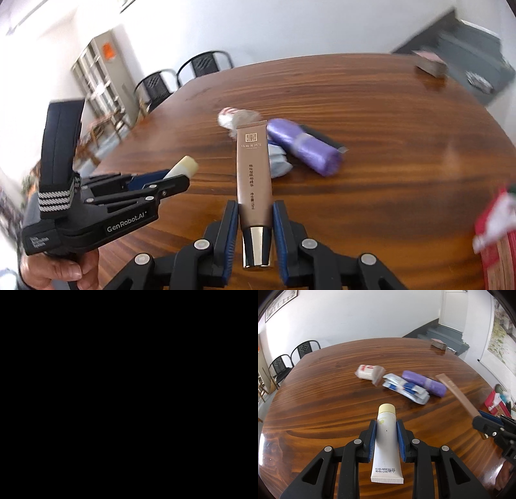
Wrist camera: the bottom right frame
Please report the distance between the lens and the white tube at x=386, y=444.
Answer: Roughly 9.7 cm from the viewpoint.
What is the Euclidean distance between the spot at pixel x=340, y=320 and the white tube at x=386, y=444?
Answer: ~187.5 cm
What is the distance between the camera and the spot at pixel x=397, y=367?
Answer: Somewhere near 29.9 cm.
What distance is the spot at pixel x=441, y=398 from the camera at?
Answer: 21.4 cm or so.
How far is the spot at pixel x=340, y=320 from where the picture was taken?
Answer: Looks like 116.2 cm.
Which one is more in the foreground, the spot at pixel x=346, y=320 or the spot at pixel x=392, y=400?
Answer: That's the spot at pixel x=392, y=400.
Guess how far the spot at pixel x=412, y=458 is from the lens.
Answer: Roughly 6.9 cm from the viewpoint.
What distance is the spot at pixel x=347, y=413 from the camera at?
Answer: Depth: 18.2 cm.
